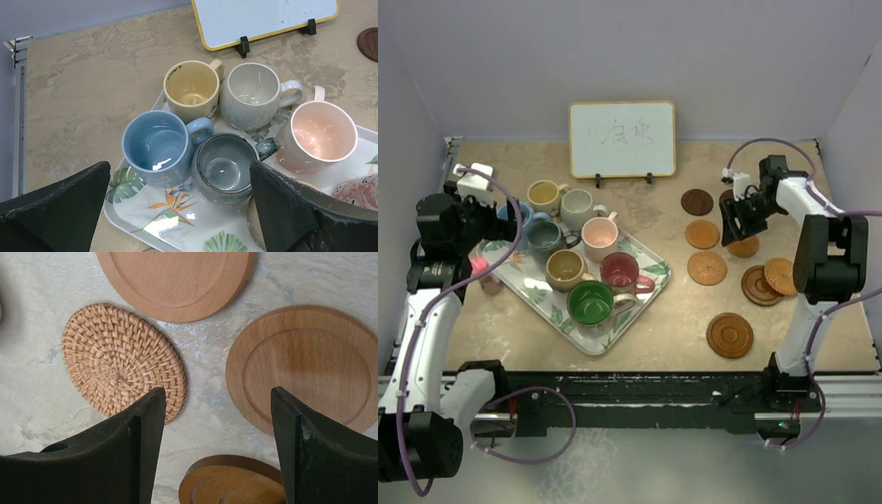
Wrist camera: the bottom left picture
> The pale wooden coaster located at 310,369 — depth?
1) 0.157 m
2) 0.310 m
3) 0.613 m
1)
> What side-to-side motion aligns the claw with the pale wooden coaster located at 310,369?
1) right 0.050 m
2) left 0.050 m
1)
> How deep is the woven coaster located at 123,361 relative to the fingertips, in the gripper's pointing direction?
1) 0.077 m
2) 0.042 m
2)
> So if I just push forward from here, do I pass within 0.031 m of the woven coaster located at 123,361?
1) Yes
2) No
2)
> Please tell me the depth of the reddish-brown coaster located at 226,497 as seen from the camera.
1) 0.232 m
2) 0.134 m
3) 0.403 m
4) 0.077 m
1)
> Could you tell me how far to the left or right the reddish-brown coaster located at 226,497 is from the fingers?
Right 0.006 m
